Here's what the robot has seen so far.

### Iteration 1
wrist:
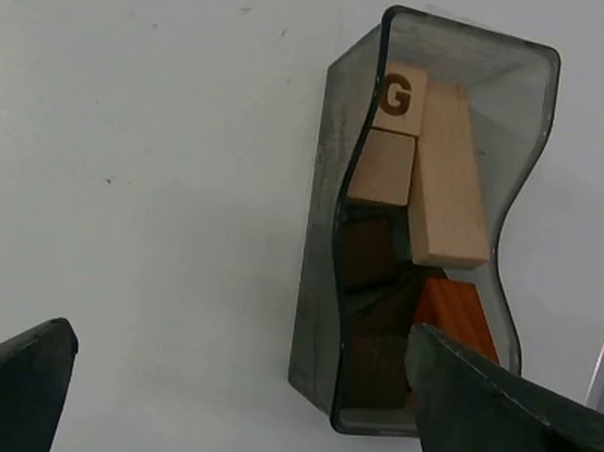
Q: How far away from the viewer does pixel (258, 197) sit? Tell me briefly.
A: The camera sees pixel (258, 197) at a depth of 27.0 centimetres.
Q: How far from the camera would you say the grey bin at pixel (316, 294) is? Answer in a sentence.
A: The grey bin at pixel (316, 294) is at a depth of 25.2 centimetres.
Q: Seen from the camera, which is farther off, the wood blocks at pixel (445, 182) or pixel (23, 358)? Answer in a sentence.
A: Out of the wood blocks at pixel (445, 182) and pixel (23, 358), the one further from the camera is the wood blocks at pixel (445, 182).
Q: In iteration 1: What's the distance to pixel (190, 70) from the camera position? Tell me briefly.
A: Pixel (190, 70) has a depth from the camera of 26.0 centimetres.
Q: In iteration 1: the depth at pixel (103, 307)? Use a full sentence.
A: The distance from the camera to pixel (103, 307) comes out to 24.5 centimetres.

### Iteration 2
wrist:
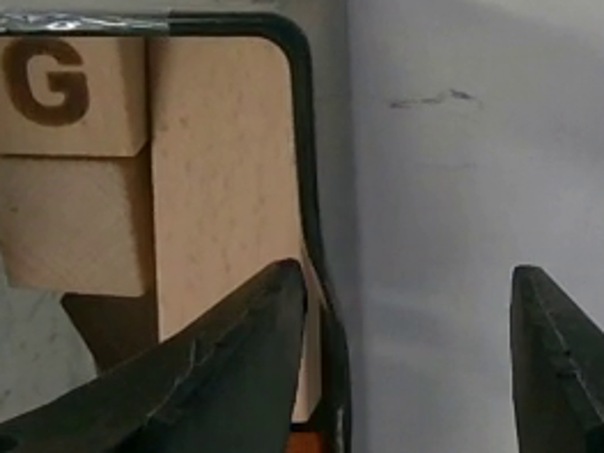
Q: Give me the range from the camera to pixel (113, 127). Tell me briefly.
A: Looking through the camera, pixel (113, 127) is about 17.2 centimetres away.

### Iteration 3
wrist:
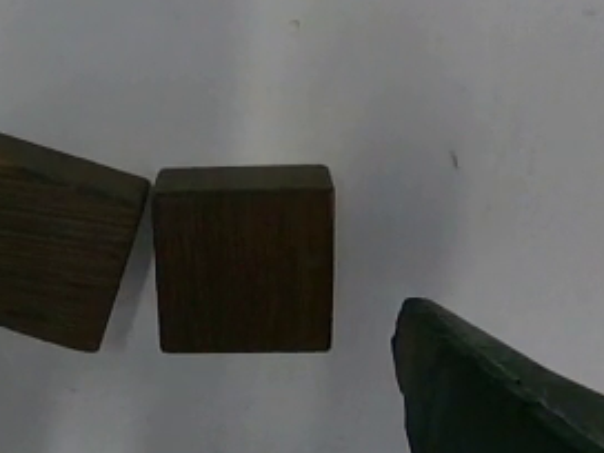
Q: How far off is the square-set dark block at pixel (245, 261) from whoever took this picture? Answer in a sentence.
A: The depth of the square-set dark block at pixel (245, 261) is 14.4 centimetres.
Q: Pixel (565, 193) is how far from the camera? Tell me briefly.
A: Measured from the camera, pixel (565, 193) is 15.8 centimetres away.
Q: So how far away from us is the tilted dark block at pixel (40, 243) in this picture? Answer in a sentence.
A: Measured from the camera, the tilted dark block at pixel (40, 243) is 14.2 centimetres away.

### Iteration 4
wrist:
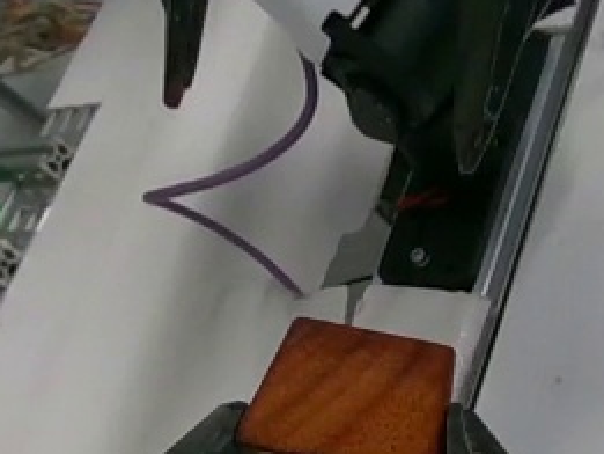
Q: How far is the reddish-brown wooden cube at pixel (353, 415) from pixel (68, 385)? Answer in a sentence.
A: The direct distance between the reddish-brown wooden cube at pixel (353, 415) and pixel (68, 385) works out to 65.2 centimetres.
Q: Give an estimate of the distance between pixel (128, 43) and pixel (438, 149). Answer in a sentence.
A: A straight line from pixel (128, 43) to pixel (438, 149) would be 53.8 centimetres long.
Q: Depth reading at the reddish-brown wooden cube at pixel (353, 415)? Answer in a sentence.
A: The z-distance from the camera to the reddish-brown wooden cube at pixel (353, 415) is 13.4 centimetres.
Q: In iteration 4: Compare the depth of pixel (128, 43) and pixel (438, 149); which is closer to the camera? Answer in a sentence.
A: When pixel (128, 43) and pixel (438, 149) are compared by distance to the camera, the closer is pixel (438, 149).
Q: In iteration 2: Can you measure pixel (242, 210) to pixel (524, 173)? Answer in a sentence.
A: Measured in 3D, the distance from pixel (242, 210) to pixel (524, 173) is 6.5 centimetres.
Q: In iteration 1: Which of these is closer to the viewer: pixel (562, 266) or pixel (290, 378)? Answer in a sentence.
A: Of pixel (562, 266) and pixel (290, 378), nearest the camera position is pixel (290, 378).
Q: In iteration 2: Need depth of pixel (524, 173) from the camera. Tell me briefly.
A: The distance from the camera to pixel (524, 173) is 19.8 centimetres.
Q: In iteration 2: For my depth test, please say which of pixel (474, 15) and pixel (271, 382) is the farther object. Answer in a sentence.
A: Between pixel (474, 15) and pixel (271, 382), the one lying at greater depth is pixel (474, 15).
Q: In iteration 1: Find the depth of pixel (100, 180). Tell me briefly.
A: The depth at pixel (100, 180) is 24.6 centimetres.
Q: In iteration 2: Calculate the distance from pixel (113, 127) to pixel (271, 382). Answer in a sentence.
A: The actual distance between pixel (113, 127) and pixel (271, 382) is close to 6.6 centimetres.
